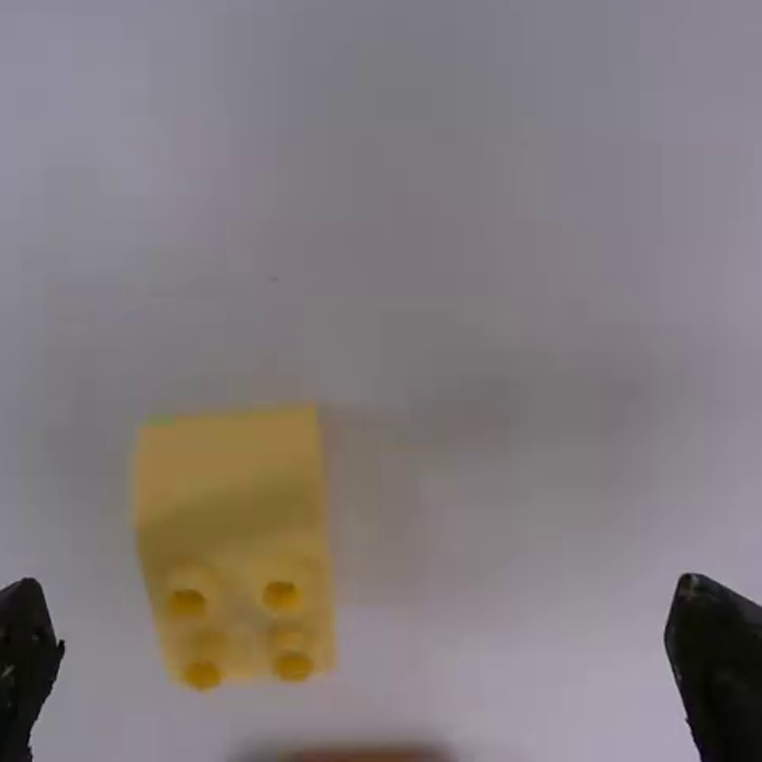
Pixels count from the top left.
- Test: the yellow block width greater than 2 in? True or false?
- false
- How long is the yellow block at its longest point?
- Somewhere around 1.9 in.
